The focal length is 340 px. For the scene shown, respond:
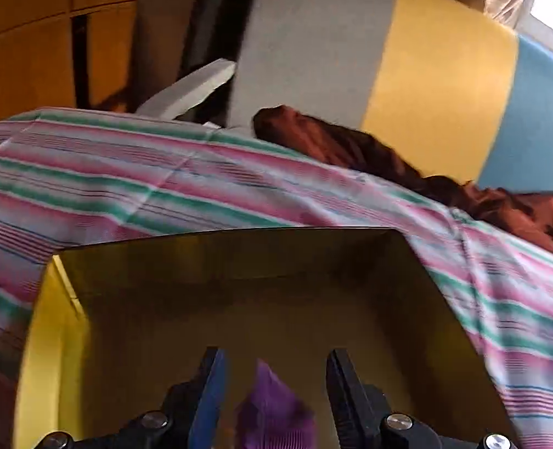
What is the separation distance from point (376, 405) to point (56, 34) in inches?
41.76

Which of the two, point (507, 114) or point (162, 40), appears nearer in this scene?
point (507, 114)

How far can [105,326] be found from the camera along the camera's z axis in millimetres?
213

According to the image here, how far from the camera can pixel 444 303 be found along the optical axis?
21.2 cm

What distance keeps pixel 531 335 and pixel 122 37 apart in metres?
1.332

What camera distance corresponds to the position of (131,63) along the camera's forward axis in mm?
1101

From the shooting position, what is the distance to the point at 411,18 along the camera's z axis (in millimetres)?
722

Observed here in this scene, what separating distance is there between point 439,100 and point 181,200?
0.767 m

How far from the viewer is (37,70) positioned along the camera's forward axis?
66.8cm

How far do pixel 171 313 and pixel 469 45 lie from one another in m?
0.951

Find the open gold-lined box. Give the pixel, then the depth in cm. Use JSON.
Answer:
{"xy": [223, 268], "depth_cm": 25.4}

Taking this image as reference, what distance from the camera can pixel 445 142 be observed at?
0.833 metres

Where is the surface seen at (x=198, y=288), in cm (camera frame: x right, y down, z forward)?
(-6.1, 4.9, 25.2)

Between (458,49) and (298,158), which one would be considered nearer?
(298,158)

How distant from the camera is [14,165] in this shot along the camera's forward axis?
352mm

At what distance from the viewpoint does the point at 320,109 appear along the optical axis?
2.861ft

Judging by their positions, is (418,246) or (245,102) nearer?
(418,246)

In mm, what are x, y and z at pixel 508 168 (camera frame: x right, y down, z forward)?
(678, -187, 814)

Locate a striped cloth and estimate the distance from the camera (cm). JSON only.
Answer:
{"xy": [3, 214], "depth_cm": 28.2}
